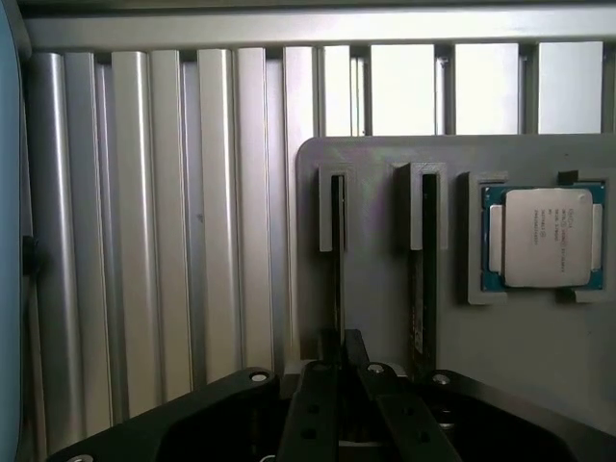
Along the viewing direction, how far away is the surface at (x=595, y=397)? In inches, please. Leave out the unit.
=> 7.0
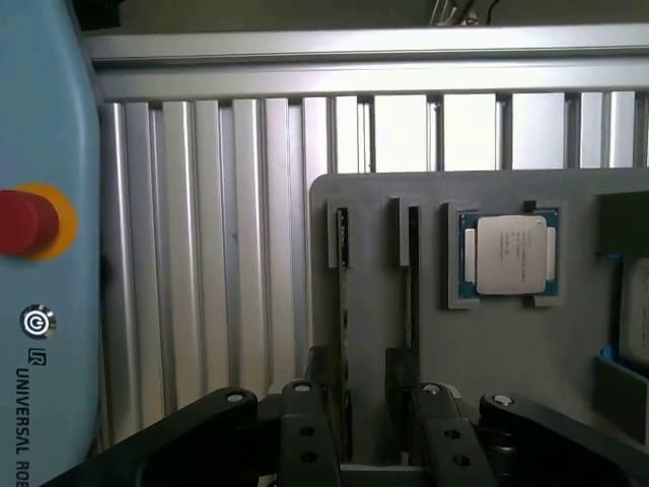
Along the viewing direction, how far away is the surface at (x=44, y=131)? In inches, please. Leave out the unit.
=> 7.4
